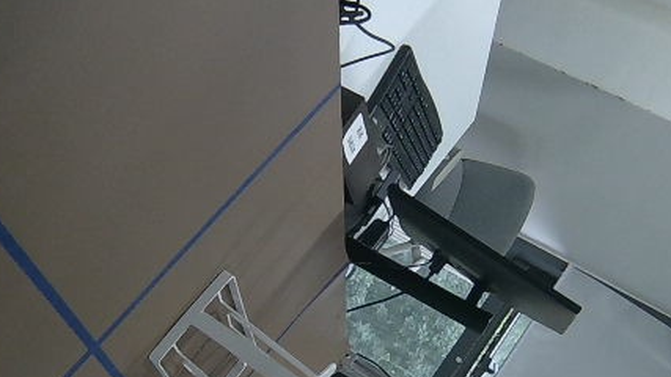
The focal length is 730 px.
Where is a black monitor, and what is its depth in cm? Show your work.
Location: (494, 272)
Edges: (392, 206), (571, 323)
Size in pixels = √((571 − 392)² + (323 − 206)²) = 214 px
Physical size ≈ 31.5 cm
Distance = focal length × physical size / size in pixels = 730 × 31.5 / 214 = 107.5 cm
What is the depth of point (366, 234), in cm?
152.0
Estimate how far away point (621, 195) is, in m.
2.525
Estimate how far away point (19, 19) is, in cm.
42.5
